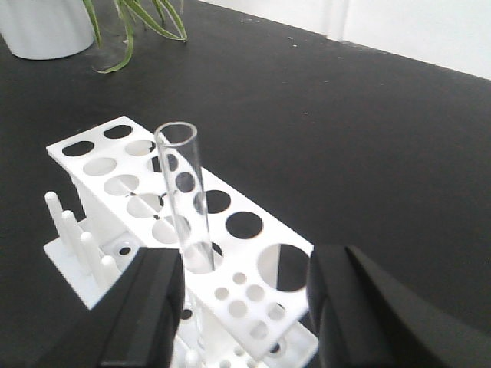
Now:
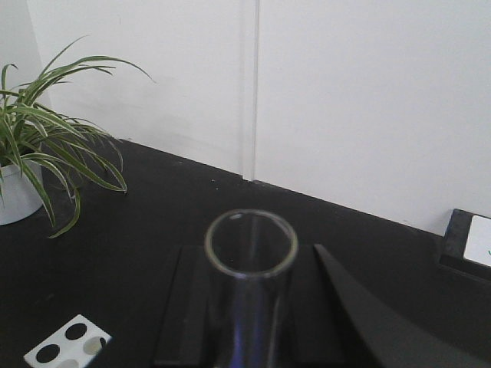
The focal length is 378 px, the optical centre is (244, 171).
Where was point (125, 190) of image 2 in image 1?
[184, 39]
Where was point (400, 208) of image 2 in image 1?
out of view
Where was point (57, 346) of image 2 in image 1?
[92, 143]
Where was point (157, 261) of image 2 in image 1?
[221, 106]
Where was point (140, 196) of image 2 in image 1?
[201, 46]
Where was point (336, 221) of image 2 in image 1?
[453, 87]
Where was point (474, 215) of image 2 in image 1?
out of view
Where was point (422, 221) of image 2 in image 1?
out of view
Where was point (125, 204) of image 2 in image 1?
[184, 52]
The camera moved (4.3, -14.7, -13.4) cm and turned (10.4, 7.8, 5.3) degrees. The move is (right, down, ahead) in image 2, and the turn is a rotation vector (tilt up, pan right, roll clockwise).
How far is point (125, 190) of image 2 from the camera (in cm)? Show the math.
In image 1: (184, 39)
Lens distortion: small
Without the rotation = (184, 39) rotated by (-10.4, -7.8, -5.3) degrees = (125, 117)
Disparity in y = 117 - 190 = -73 px
Pixels from centre = 117 - 171 = -54 px
Depth = (focal length * move down - pixels from centre * move ahead) / disparity = (378 * (-14.7) - (-54) * (-13.4)) / (-73) = (-5556.6 - 723.6) / (-73) = -6280.2 / (-73) = 86.0 cm
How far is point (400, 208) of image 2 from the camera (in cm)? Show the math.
In image 1: out of view, so can't triangulate
Depth ≈ 76.6 cm
